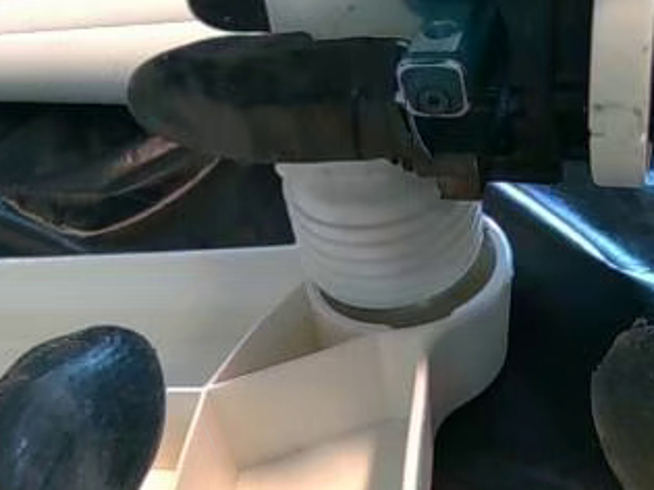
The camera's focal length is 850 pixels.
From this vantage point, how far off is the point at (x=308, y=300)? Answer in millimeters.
Roughly 229 mm from the viewpoint.
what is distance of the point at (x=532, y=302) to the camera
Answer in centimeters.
It's roughly 23.4 cm from the lens.
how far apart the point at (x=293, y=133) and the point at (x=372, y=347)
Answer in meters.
They're about 0.059 m apart.
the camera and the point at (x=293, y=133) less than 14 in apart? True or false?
true
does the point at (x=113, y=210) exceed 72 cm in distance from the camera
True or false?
false
